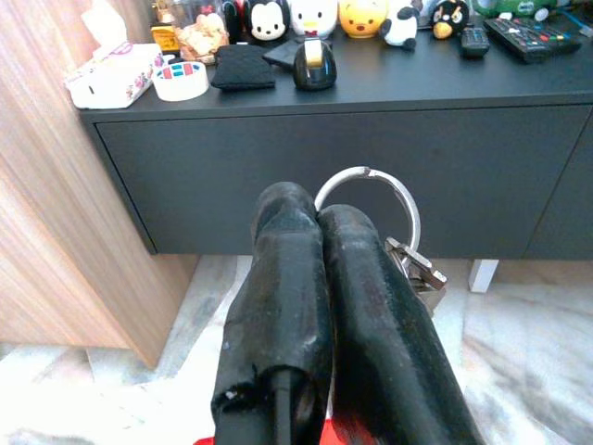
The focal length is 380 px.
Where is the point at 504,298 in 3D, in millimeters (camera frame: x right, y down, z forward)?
(545, 214, 925)

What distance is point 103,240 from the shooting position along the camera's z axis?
705 millimetres

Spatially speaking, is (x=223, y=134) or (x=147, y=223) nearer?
(x=223, y=134)

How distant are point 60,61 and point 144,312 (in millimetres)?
525

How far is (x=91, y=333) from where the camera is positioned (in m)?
0.802

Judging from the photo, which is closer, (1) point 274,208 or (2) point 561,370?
(1) point 274,208

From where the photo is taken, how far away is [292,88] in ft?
2.054

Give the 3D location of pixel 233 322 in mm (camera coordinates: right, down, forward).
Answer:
(-9, 18, 63)

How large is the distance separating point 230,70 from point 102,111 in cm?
22.5

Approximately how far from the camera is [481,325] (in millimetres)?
879

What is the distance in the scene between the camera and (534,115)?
0.546 m

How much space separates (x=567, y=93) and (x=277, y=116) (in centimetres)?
42.3

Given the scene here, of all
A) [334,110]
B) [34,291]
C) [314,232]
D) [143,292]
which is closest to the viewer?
[314,232]

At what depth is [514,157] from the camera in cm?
59.3

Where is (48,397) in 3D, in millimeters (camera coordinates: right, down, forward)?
(-559, 427, 865)

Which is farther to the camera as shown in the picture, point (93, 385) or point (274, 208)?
point (93, 385)

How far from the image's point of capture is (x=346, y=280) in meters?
0.065

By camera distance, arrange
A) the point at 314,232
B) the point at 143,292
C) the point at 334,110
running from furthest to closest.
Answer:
the point at 143,292 → the point at 334,110 → the point at 314,232

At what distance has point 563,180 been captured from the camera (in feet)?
1.997

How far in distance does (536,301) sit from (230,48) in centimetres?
92.5

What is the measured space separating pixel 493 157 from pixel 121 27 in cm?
67.3

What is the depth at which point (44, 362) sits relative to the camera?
0.939 m

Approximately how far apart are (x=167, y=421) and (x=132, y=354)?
20.8 centimetres
